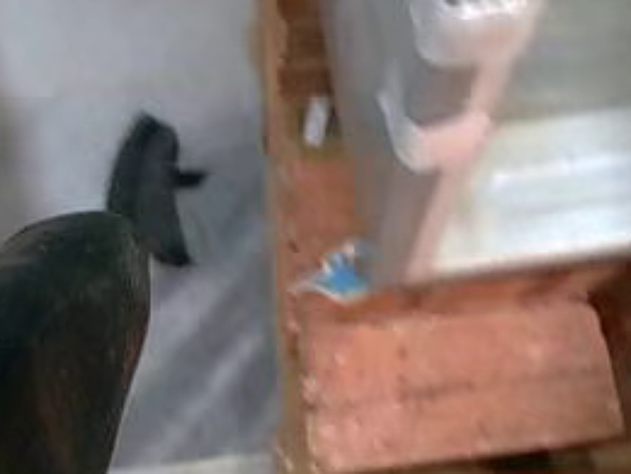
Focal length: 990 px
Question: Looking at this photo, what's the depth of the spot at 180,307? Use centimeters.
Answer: 77.8

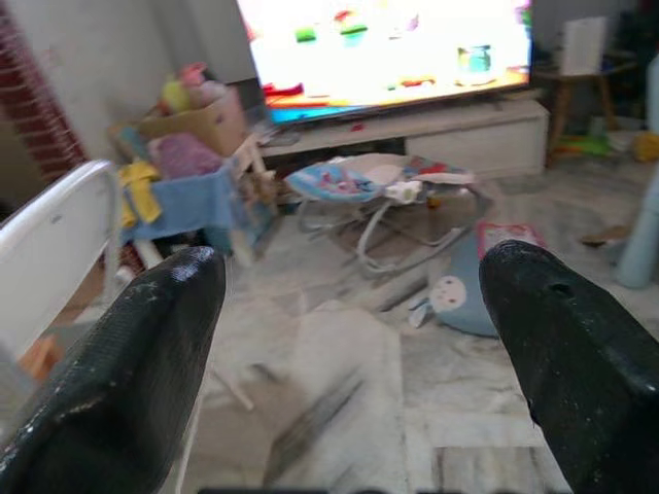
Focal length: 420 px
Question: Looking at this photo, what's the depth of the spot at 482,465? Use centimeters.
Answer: 85.5

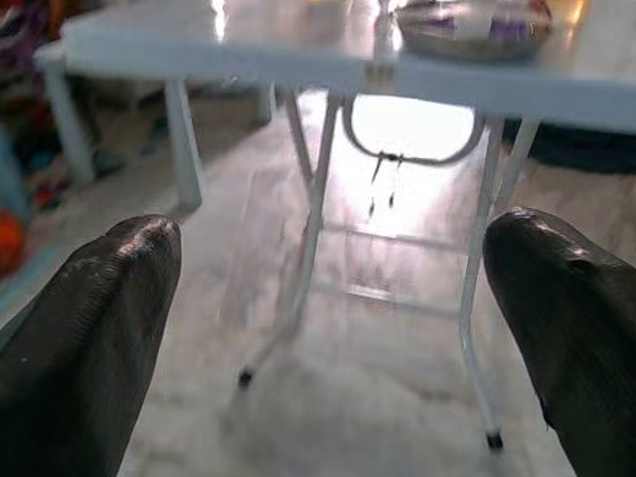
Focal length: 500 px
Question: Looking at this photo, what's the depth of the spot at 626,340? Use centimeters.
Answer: 6.5

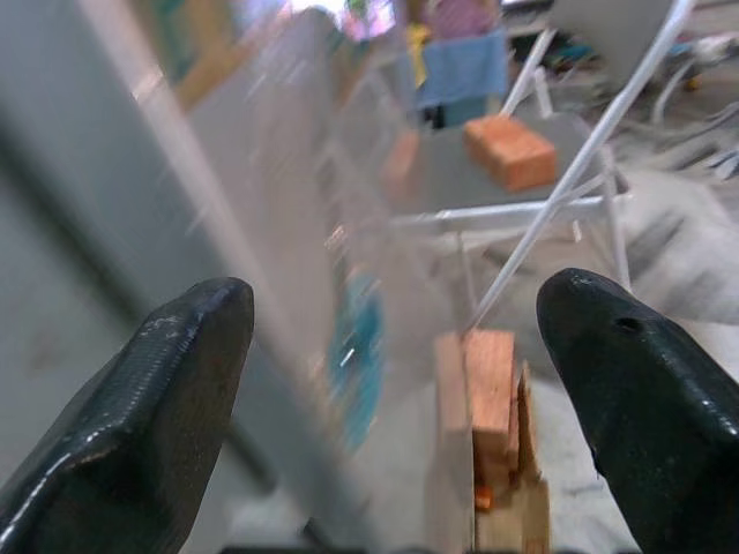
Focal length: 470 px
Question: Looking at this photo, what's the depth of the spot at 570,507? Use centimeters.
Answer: 82.0

